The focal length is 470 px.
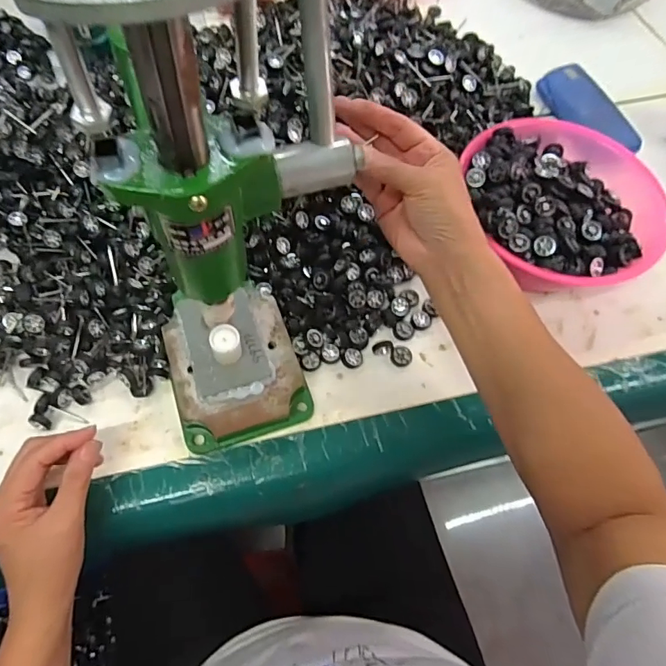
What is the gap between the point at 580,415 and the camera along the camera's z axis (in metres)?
0.33

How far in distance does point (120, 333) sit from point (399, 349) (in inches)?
10.46

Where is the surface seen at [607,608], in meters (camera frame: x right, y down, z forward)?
(0.143, 0.146, 0.286)

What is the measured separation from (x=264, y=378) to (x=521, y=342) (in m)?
0.20

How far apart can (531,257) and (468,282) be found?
120 mm

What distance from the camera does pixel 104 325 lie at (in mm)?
414

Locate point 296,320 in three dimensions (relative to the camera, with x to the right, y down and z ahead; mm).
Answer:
(-39, -14, 451)

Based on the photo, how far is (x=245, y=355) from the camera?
40.6 centimetres

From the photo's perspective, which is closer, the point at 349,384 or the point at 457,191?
the point at 457,191

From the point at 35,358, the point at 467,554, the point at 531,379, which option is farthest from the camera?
the point at 467,554

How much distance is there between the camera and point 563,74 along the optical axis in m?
0.64

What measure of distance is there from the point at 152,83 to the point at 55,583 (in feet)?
1.13

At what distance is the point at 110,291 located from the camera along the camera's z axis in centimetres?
42.7

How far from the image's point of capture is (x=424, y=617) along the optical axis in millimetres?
606

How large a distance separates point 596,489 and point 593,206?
270mm

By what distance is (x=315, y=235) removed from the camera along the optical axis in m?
0.48

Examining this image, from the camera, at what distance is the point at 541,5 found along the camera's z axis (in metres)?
0.73

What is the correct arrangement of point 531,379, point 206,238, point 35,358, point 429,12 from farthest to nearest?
point 429,12, point 35,358, point 531,379, point 206,238

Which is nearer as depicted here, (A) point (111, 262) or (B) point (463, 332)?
(B) point (463, 332)

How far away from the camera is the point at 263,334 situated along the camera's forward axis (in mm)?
424

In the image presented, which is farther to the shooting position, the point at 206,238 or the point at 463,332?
the point at 463,332

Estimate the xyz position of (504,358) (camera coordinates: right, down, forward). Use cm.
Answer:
(11.9, 1.6, 36.0)

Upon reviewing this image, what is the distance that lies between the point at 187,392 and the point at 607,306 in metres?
0.43
